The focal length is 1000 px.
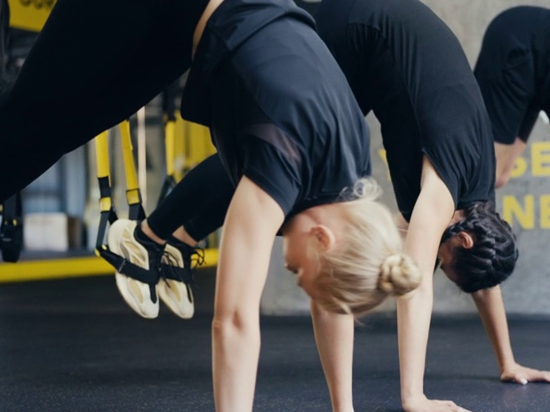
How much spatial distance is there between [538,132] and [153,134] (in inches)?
288

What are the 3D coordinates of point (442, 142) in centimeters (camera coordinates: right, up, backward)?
(44, 17, -263)

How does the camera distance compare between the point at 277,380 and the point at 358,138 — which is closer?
the point at 358,138

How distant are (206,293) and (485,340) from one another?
3581mm

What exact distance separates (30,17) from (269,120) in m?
8.20

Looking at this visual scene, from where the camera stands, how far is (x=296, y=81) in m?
1.81

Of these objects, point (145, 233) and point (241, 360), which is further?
point (145, 233)

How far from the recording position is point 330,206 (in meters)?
1.85

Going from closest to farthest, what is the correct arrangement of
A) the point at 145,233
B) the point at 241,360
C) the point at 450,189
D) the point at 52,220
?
the point at 241,360, the point at 450,189, the point at 145,233, the point at 52,220

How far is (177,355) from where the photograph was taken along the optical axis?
3.95 m

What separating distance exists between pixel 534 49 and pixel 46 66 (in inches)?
94.6

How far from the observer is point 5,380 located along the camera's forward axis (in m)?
3.34

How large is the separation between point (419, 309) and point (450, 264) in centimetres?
20

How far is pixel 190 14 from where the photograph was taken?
6.47 ft

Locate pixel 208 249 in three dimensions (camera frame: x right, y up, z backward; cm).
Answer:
(-88, -58, -1316)

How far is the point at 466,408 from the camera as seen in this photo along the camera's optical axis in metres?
2.69

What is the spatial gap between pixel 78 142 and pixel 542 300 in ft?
11.1

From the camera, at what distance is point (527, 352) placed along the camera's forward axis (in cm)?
380

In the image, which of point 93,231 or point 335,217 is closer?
point 335,217

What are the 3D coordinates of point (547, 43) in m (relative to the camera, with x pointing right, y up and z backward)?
(1.08, 0.65, -3.93)

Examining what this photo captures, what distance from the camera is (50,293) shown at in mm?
7797

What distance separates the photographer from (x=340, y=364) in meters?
2.18

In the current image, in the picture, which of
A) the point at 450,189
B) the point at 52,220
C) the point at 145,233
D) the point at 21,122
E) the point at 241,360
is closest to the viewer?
the point at 241,360
